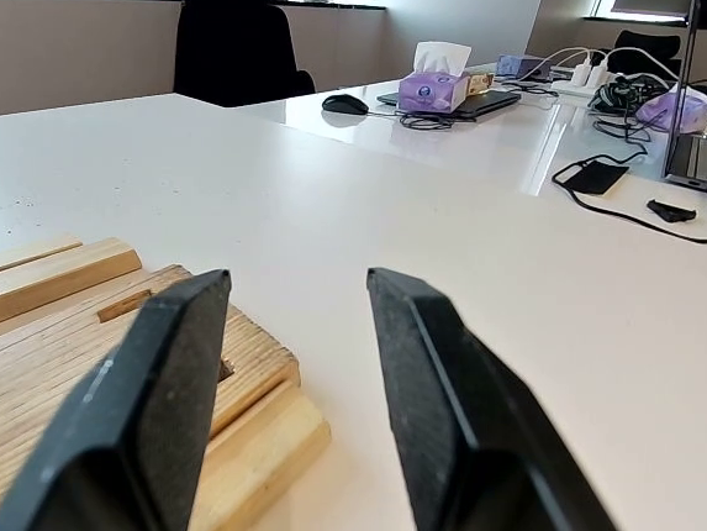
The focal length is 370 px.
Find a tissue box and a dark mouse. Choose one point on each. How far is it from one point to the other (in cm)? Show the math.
Tissue box: pixel (438, 93), depth ≈ 74.5 cm
Dark mouse: pixel (339, 103), depth ≈ 79.6 cm
Offset across the image ≈ 19.2 cm
Depth offset = 79.6 - 74.5 = 5.1 cm
Straight-line distance = √(offset across the image² + depth offset²) = √(19.2² + 5.1²) = 19.9 cm
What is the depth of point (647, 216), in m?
0.422
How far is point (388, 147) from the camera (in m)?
0.609
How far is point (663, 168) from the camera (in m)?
0.508
